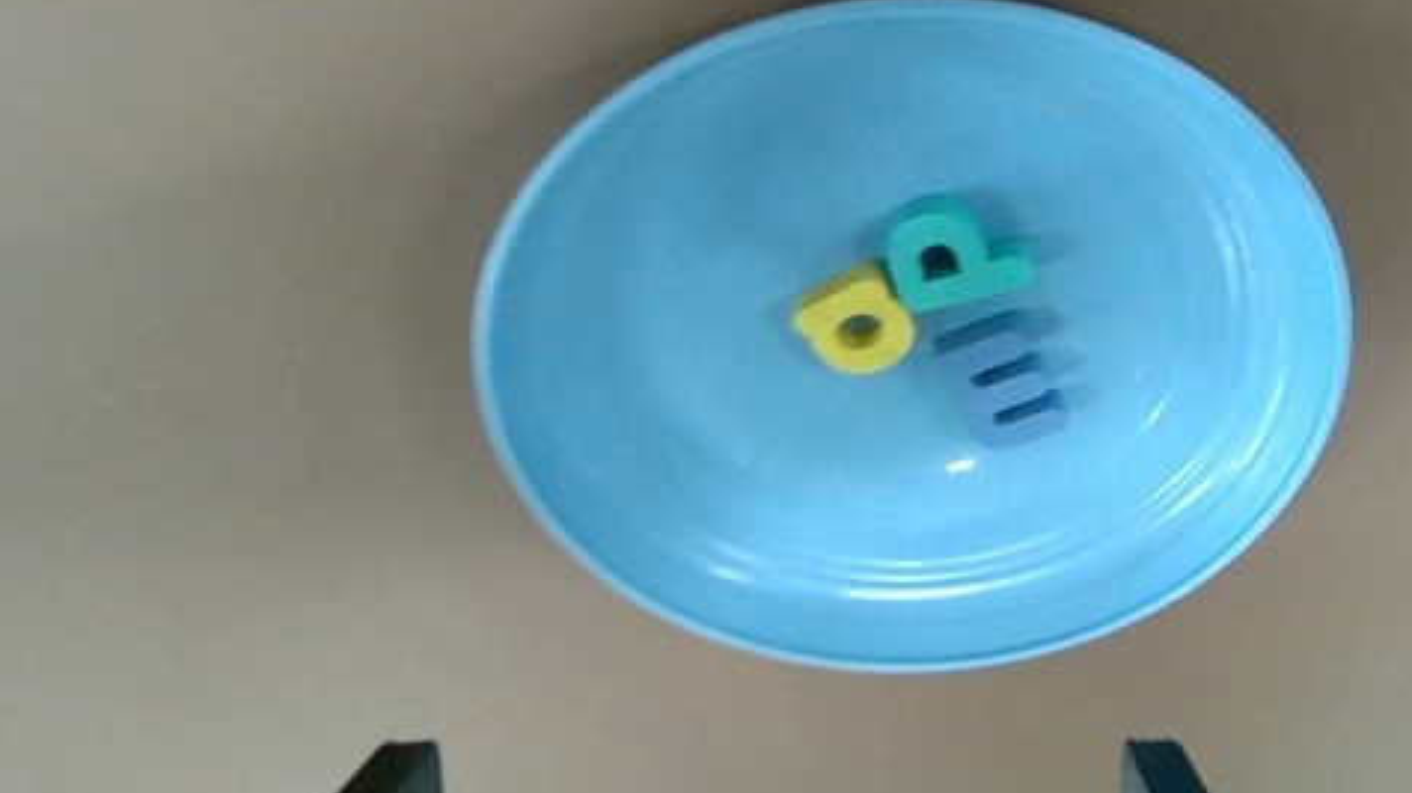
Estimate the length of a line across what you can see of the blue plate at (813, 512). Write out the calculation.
Actual size ≈ 19.0 cm
Edge pixels: (474, 334), (1351, 334)
Size in pixels = 1351 - 474 = 877 px
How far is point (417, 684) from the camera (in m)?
0.365
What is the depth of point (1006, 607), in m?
0.316
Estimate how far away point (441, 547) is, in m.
0.327
